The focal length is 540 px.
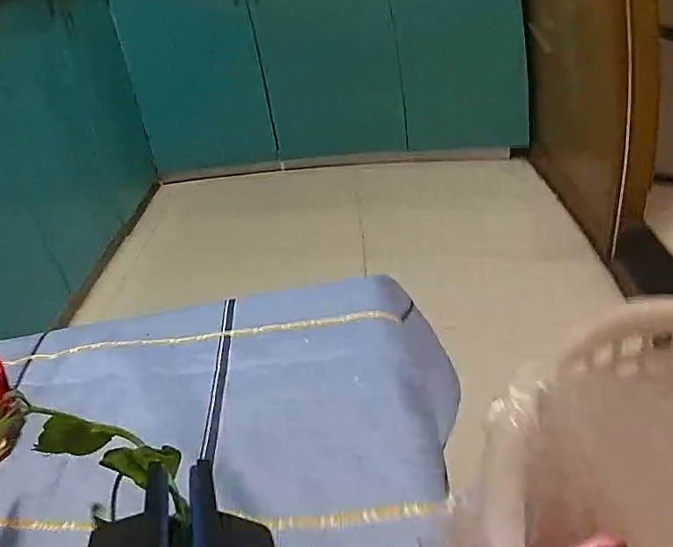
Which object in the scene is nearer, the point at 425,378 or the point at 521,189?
the point at 425,378

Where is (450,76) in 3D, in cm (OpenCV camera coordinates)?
(38.4, -61.2, 160.6)

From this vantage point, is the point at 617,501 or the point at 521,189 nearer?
the point at 617,501

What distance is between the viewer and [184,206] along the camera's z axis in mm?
1639

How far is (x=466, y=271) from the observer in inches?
48.50

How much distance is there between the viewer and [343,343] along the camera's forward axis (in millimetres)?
362

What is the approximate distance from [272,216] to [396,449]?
1.278 m

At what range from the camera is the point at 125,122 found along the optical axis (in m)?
1.521

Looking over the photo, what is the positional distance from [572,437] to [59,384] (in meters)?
0.339

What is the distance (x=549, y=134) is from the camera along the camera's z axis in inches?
60.22

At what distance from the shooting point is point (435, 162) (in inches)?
69.31

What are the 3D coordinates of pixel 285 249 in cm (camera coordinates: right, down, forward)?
(-12.6, -5.9, 136.2)

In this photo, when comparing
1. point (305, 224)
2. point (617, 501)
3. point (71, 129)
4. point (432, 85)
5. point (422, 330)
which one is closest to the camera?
point (617, 501)

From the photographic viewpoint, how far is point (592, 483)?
28.4 cm

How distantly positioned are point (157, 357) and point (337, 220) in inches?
44.33

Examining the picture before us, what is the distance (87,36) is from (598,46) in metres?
1.319

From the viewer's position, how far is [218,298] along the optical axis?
120.1 cm

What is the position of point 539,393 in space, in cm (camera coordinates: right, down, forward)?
(10.0, 5.3, 24.4)

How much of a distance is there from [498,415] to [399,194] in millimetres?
1378

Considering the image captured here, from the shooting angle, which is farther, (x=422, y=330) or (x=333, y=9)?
(x=333, y=9)

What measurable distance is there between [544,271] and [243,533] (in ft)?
4.037

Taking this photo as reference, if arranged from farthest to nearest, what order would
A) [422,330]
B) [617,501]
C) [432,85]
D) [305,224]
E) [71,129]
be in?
[432,85], [305,224], [71,129], [422,330], [617,501]

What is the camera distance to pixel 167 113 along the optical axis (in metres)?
1.657
